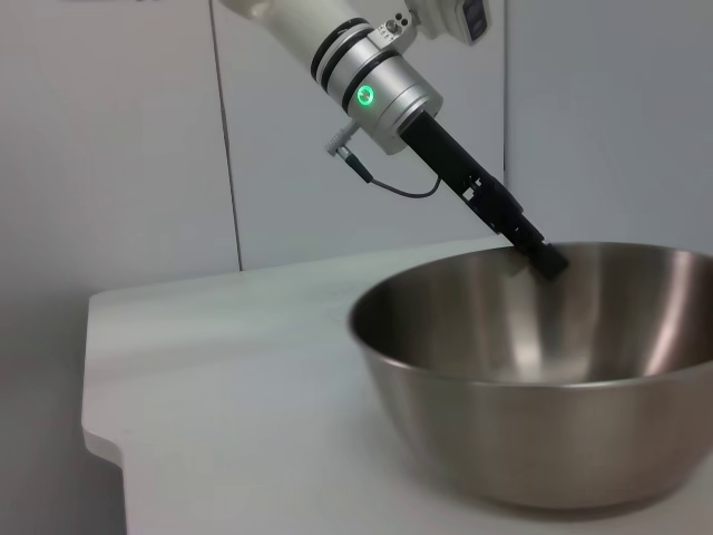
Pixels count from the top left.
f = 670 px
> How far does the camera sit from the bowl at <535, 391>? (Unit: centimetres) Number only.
29.1
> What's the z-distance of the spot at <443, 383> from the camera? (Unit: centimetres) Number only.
30.8
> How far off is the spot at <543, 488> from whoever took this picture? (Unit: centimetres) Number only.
31.4
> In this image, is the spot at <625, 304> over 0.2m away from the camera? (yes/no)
yes
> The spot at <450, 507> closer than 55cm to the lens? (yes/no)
yes
